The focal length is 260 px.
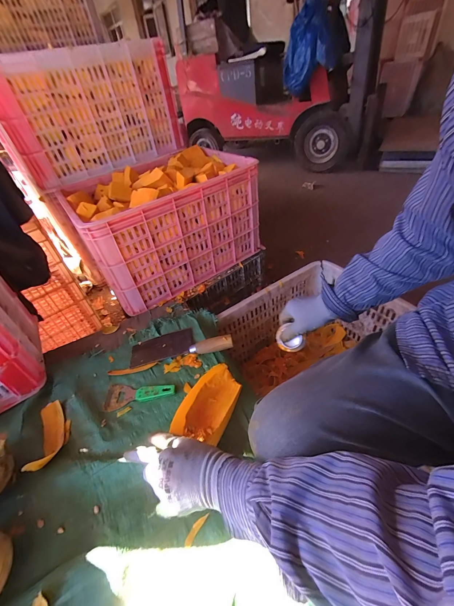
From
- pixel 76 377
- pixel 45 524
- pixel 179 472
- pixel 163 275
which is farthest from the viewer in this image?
pixel 163 275

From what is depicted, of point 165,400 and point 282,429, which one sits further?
point 165,400

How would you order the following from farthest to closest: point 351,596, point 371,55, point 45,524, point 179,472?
point 371,55 → point 45,524 → point 179,472 → point 351,596

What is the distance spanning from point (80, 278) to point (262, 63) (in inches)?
89.14

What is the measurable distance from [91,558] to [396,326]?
1.791ft

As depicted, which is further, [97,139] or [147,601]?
[97,139]

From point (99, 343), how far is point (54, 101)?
0.64 metres

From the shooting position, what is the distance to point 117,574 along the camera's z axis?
34.2 centimetres

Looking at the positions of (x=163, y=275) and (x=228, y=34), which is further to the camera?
(x=228, y=34)

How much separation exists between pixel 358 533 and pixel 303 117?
100.03 inches

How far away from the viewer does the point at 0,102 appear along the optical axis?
61.3cm

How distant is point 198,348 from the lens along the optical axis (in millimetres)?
585

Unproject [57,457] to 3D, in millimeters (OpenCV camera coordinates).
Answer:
(-297, 271, 454)

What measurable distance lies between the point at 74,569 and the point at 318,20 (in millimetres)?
2657

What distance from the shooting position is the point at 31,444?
485 millimetres

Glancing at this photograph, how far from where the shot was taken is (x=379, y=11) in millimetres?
1673

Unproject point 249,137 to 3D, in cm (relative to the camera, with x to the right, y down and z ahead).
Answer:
(20.4, -153.8, 240.4)

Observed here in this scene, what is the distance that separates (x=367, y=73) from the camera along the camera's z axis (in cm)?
175.7

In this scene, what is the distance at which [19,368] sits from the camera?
52.6cm

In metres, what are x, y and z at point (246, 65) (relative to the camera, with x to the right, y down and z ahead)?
(0.156, -1.906, 2.079)

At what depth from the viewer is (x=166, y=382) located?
0.55 metres

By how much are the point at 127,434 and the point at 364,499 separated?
41.3 cm

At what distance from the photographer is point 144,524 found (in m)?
0.38
